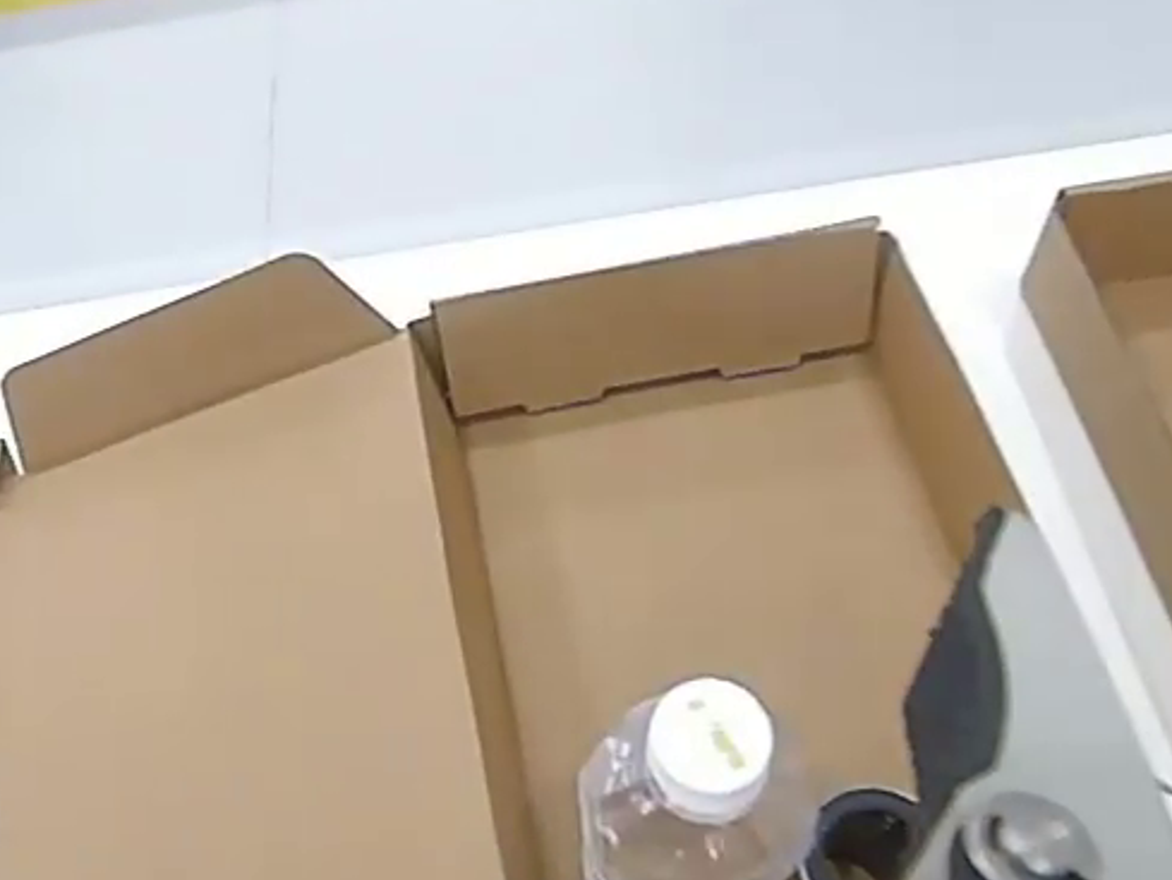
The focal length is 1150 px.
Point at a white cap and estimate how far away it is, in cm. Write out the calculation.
Location: (708, 732)
Opposite edges: (711, 677), (711, 821)
Span in pixels = 821 − 677 = 144 px
Physical span ≈ 3.5 cm
Distance from the camera = focal length × physical span ÷ span in pixels = 1150 × 3.5 ÷ 144 = 28.0 cm
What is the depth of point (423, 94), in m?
1.941
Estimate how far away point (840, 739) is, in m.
0.455
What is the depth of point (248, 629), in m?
0.466
